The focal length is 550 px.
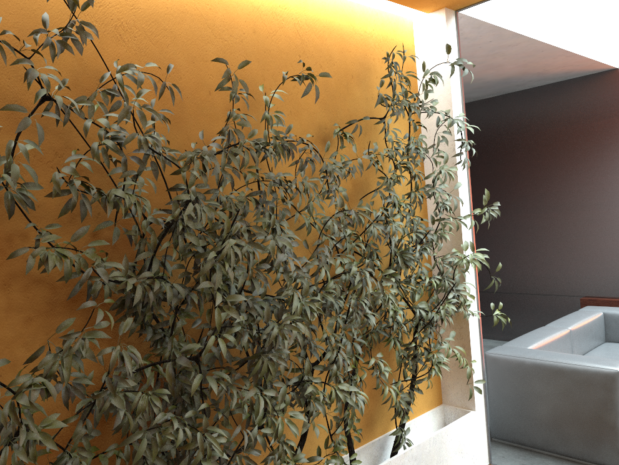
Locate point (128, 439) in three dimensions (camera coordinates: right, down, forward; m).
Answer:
(-0.58, 0.66, 1.78)

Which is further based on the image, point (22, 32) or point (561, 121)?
point (561, 121)

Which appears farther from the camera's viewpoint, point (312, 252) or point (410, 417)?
point (410, 417)

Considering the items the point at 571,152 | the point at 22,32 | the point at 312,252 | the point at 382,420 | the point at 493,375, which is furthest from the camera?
the point at 571,152

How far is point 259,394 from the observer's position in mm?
2309

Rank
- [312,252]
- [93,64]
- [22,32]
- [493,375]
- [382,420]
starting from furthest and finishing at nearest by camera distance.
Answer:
[493,375] → [382,420] → [312,252] → [93,64] → [22,32]

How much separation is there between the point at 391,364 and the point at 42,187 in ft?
7.46

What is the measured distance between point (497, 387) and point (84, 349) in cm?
313

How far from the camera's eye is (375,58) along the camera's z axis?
342 cm

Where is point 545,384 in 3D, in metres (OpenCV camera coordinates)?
(1.58, 1.01, 3.71)

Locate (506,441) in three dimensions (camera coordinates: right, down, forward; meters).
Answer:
(1.41, 1.50, 3.99)

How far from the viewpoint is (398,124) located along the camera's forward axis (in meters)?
3.56

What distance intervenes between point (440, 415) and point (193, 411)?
2.28 metres

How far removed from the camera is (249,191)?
8.92ft

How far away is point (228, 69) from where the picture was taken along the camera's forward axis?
7.32ft

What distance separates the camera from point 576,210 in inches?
241

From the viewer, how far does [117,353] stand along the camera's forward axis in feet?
5.66

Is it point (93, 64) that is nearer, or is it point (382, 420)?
point (93, 64)

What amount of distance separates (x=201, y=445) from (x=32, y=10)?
169 centimetres

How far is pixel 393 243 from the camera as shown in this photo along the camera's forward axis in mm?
3018

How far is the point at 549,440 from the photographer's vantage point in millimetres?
3724

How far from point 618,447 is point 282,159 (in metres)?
2.71

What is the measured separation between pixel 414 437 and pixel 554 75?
420 centimetres
